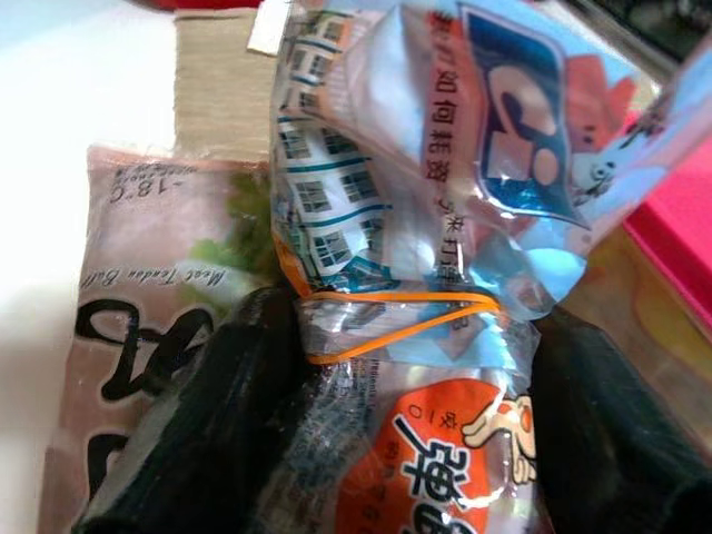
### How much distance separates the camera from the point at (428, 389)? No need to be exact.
Roughly 7 centimeters.

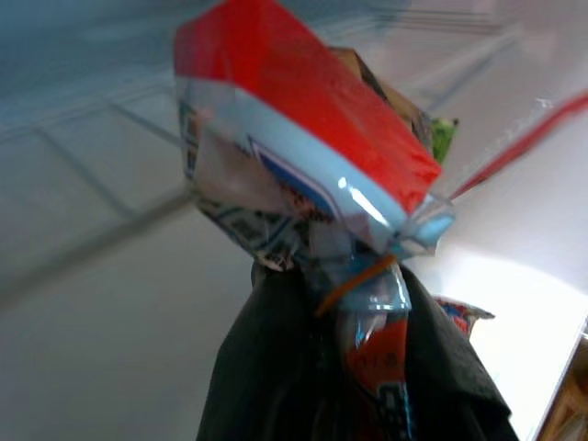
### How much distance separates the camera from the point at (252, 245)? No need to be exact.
Roughly 8 centimeters.

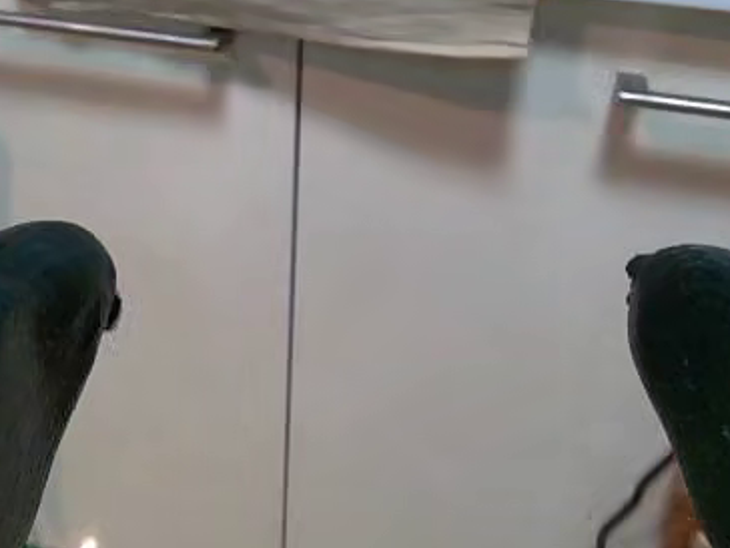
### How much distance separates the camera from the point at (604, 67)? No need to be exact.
Roughly 47 centimeters.

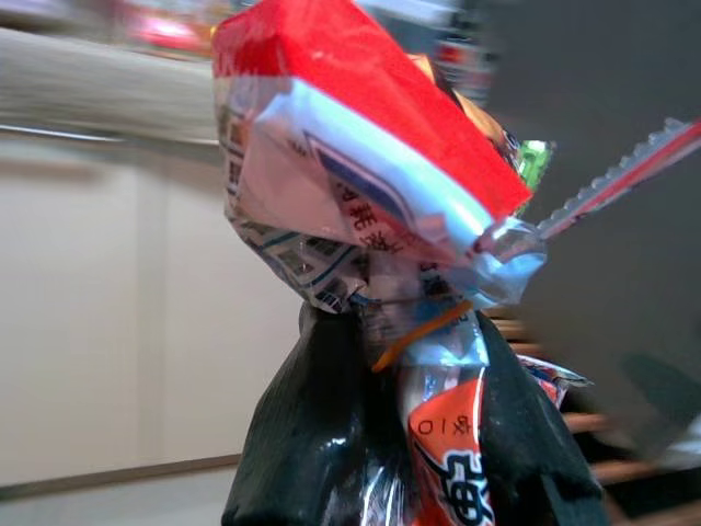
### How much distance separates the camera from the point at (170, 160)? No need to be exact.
Roughly 53 centimeters.

